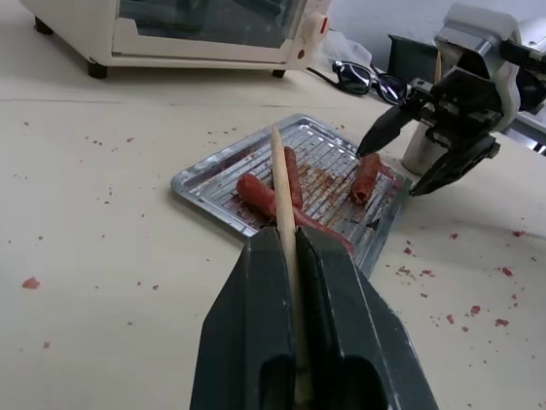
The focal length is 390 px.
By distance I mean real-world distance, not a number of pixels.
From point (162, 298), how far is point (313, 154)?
23.8 cm

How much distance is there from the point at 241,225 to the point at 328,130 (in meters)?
0.228

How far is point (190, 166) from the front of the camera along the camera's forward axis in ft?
0.989

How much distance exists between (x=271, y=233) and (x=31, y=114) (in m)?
0.290

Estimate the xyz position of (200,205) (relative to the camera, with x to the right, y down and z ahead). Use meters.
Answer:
(-0.048, 0.000, 0.254)

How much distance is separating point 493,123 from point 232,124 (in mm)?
244

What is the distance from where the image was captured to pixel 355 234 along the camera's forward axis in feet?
0.961

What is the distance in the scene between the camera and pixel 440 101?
35.9cm

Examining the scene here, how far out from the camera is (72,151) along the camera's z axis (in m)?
0.268

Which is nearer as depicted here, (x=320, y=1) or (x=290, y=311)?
(x=290, y=311)

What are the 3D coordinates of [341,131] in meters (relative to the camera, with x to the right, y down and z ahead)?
(0.085, -0.091, 0.484)

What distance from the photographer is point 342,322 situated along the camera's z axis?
0.062 m

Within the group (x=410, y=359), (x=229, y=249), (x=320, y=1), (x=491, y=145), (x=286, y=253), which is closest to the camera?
(x=410, y=359)

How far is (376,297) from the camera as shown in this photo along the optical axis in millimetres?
70

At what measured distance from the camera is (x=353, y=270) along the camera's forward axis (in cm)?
7.4

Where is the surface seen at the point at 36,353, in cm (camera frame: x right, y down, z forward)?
(-9.6, 6.0, 14.7)

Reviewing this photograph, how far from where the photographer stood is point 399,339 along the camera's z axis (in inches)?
2.50

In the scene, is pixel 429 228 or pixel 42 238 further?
pixel 429 228

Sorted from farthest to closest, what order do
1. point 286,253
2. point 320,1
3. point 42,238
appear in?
point 320,1 → point 42,238 → point 286,253

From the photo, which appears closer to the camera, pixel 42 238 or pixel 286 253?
pixel 286 253

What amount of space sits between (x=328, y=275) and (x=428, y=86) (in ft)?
1.163

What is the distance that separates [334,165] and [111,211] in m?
0.221

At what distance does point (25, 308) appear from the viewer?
16.1 cm
